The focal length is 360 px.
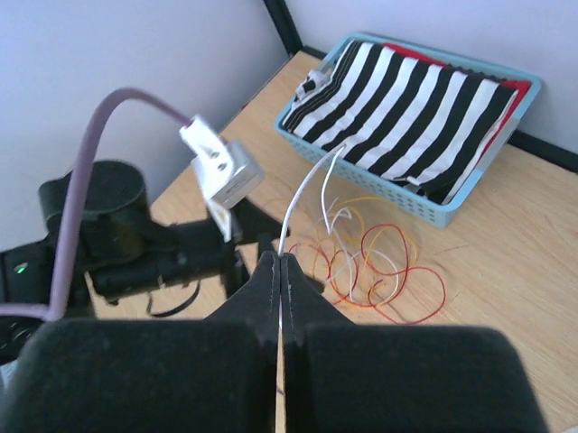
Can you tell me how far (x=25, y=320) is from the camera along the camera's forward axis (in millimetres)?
247

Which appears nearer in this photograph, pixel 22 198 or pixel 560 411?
pixel 560 411

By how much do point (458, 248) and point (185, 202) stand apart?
0.467 m

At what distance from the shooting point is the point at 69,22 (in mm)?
487

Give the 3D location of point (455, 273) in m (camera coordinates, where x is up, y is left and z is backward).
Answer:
(-0.069, -0.206, -0.441)

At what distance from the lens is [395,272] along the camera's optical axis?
0.469 metres

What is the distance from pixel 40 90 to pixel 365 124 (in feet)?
1.555

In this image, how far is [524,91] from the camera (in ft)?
1.358

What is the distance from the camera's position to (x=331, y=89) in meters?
0.551

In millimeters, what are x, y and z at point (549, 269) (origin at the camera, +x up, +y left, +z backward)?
(-59, -299, -406)

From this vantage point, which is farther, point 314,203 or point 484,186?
point 314,203

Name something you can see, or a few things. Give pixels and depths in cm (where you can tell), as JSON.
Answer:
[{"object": "white zip tie", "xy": [293, 201]}, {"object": "black-and-white striped cloth", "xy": [415, 99], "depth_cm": 48.7}]

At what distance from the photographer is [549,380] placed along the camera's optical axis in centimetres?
36.6

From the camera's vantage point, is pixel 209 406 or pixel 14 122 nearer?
pixel 209 406

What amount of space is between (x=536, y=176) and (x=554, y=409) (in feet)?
0.885

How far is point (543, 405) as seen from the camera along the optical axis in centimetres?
35.9

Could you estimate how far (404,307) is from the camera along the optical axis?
447 millimetres

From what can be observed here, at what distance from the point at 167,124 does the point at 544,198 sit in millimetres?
623
